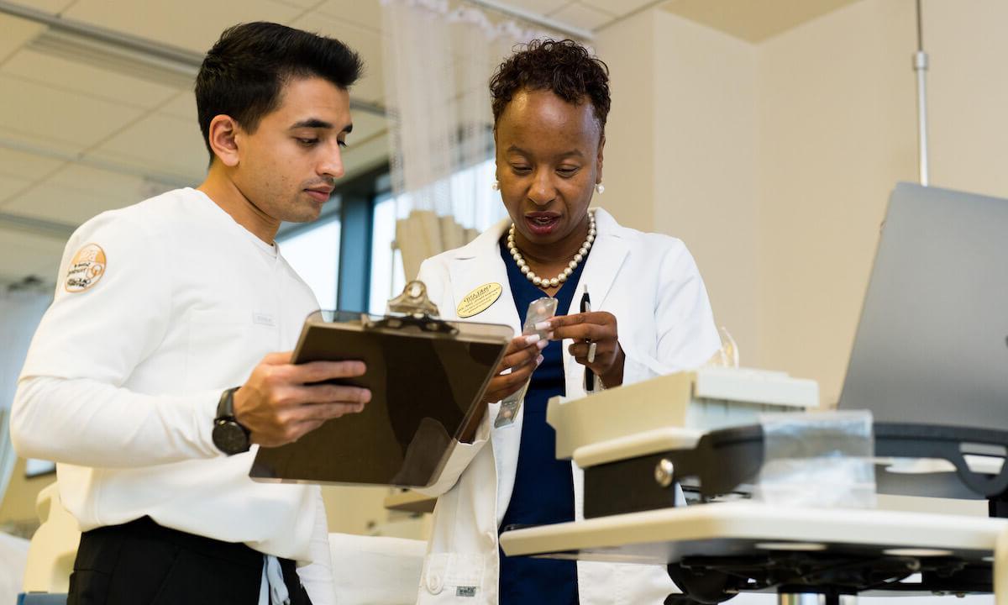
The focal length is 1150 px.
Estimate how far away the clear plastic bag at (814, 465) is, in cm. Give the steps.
Endpoints: (754, 486), (876, 486)
True size ≈ 10.9 cm
Size in pixels = 876 − 754 = 122 px
Distance from the camera = focal length × true size / size in pixels = 1150 × 10.9 / 122 = 102.7 cm
